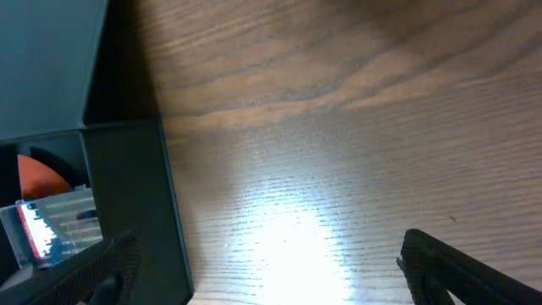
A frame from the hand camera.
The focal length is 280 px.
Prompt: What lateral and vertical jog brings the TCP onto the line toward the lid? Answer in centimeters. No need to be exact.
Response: Left: 18 cm, then up: 7 cm.

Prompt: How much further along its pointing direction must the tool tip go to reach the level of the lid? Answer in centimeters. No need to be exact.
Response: 17 cm.

